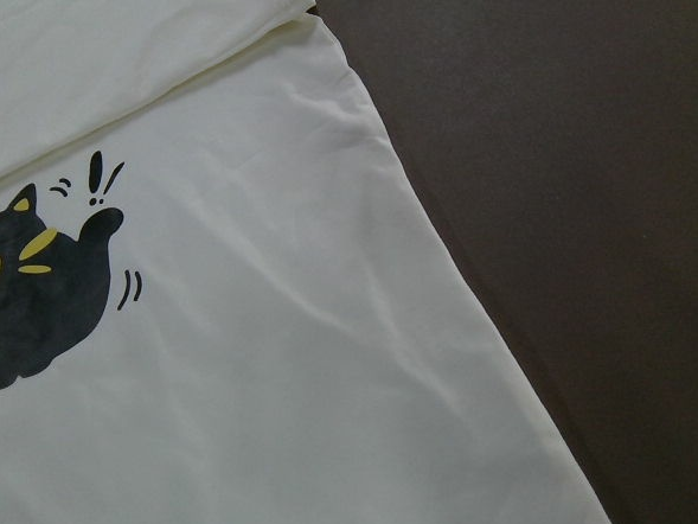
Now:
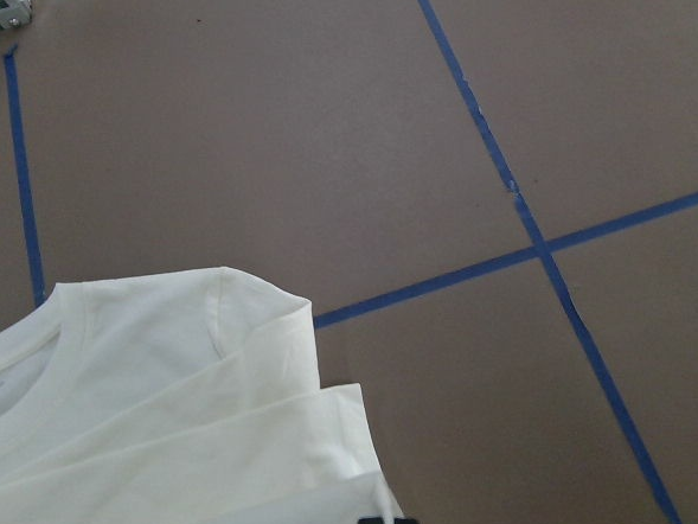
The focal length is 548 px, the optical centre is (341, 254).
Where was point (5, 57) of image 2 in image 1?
out of view
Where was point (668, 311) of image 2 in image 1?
out of view
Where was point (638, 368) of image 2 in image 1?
out of view
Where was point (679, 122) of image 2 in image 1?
out of view
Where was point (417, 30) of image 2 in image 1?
out of view
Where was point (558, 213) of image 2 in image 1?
out of view
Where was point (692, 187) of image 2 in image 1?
out of view
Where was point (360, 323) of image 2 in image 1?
out of view
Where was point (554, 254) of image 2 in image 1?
out of view
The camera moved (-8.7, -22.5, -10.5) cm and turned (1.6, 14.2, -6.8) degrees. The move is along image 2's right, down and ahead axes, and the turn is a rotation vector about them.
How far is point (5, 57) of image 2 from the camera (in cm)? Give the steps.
Same point in image 1: out of view, so can't triangulate
Estimated depth ≈ 52.7 cm
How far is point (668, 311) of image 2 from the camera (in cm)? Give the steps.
Same point in image 1: out of view, so can't triangulate
Estimated depth ≈ 41.6 cm
